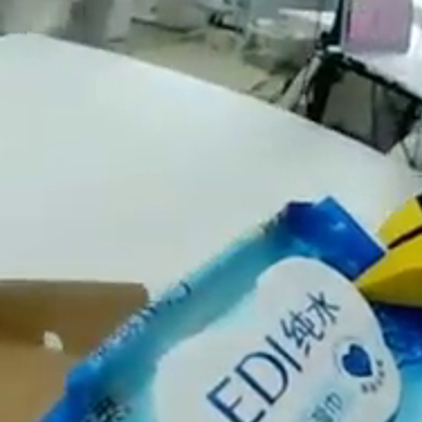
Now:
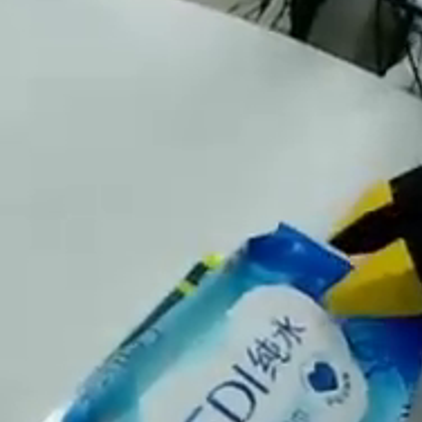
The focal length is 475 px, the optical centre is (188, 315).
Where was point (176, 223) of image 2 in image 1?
[223, 247]
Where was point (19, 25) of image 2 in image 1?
[93, 102]
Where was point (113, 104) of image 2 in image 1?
[175, 169]
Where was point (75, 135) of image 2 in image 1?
[150, 189]
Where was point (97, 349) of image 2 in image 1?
hidden
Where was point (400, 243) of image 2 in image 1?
moved
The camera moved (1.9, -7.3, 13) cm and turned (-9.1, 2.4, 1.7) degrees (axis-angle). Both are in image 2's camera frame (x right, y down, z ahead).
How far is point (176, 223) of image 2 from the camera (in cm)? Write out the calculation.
Match in image 1: (223, 247)
Lens distortion: small
With the camera's turn undone = (223, 247) rotated by (9.1, -2.4, -1.7) degrees = (201, 167)
Parallax in y = 167 - 223 = -56 px
Pixels from centre = 167 - 315 = -148 px
Depth = (focal length * move down - pixels from centre * move ahead) / parallax = (475 * (-7.3) - (-148) * 13) / (-56) = (-3467.5 - (-1924)) / (-56) = -1543.5 / (-56) = 27.6 cm
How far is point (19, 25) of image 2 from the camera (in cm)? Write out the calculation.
Match in image 1: (93, 102)
Lens distortion: too large to triangulate
Estimated depth ≈ 45.1 cm
